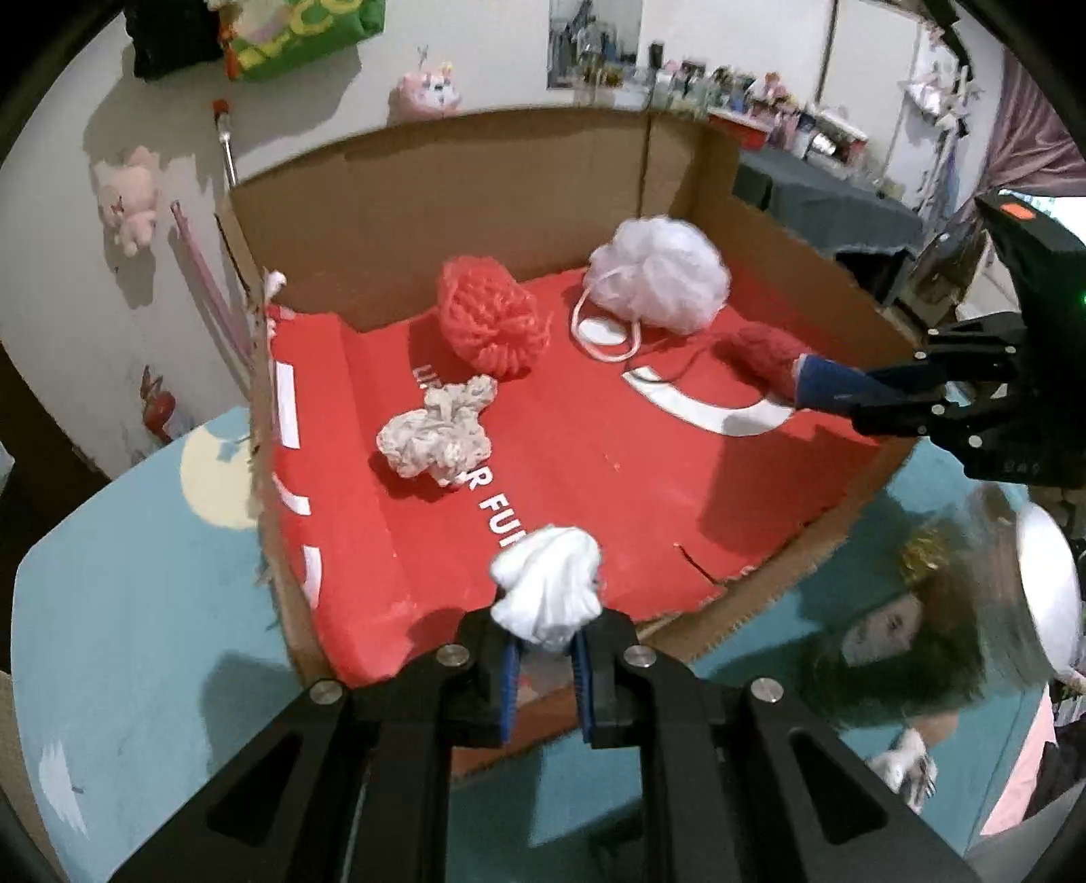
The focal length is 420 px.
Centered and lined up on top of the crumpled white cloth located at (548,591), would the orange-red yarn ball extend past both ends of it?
yes
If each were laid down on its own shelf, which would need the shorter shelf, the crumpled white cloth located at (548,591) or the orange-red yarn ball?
the crumpled white cloth
